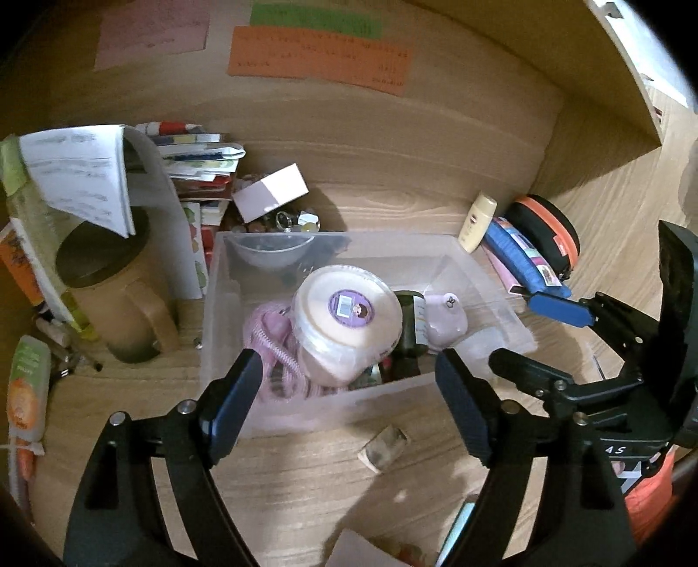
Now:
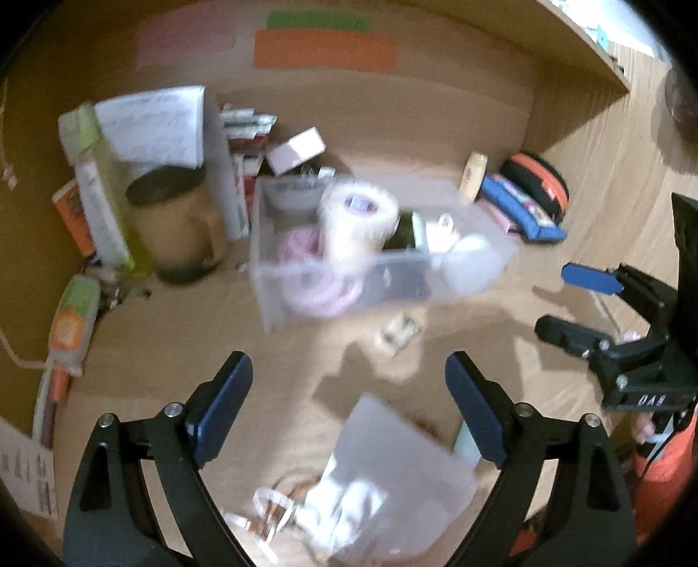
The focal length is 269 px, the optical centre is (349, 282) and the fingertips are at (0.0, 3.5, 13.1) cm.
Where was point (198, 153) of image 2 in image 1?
[127, 219]
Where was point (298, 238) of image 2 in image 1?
[267, 324]
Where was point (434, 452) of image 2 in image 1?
out of view
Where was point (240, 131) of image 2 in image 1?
[196, 169]
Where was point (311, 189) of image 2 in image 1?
[287, 245]
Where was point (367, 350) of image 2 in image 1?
[349, 472]
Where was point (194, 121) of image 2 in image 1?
[114, 174]
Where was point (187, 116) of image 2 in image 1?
[106, 167]
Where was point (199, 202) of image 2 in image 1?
[138, 280]
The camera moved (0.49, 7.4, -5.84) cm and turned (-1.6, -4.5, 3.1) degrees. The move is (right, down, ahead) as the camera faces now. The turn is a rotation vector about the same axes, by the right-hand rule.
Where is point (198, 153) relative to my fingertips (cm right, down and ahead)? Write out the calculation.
In image 1: (127, 219)
Lens distortion: too large to triangulate
Estimated depth ≈ 17.8 cm
Right of the camera ≈ -12.5 cm
Down from the camera ≈ -10.6 cm
From the fingertips = (right, down, depth) − fingertips = (-12.5, -10.6, 17.8) − (0.0, 3.5, 13.1) = (-12.5, -14.1, 4.7) cm
Between the fingers? no
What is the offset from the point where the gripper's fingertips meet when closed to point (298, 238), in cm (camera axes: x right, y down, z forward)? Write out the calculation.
In image 1: (267, 324)
Lens distortion: small
Without the rotation = (267, 324) rotated by (1.6, 4.5, -3.1) degrees = (292, 319)
Shift in y = 319 − 238 = 81 px
Pixels from centre = 319 − 282 = 37 px
Depth = (focal length × move down − pixels from centre × move ahead) ÷ shift = (269 × 7.4 − 37 × (-5.84)) ÷ 81 = (1990.6 − (-216.08)) ÷ 81 = 2206.68 ÷ 81 = 27.2 cm
Right of the camera = (x − centre x) × depth ÷ focal length = (298 − 349) × 27.2 ÷ 269 = -5.2 cm
Down from the camera = (y − centre y) × depth ÷ focal length = (238 − 282) × 27.2 ÷ 269 = -4.4 cm
From the fingertips = (right, down, depth) − fingertips = (-5.2, -4.4, 27.2) − (0.0, 3.5, 13.1) = (-5.2, -7.9, 14.1) cm
Between the fingers? no
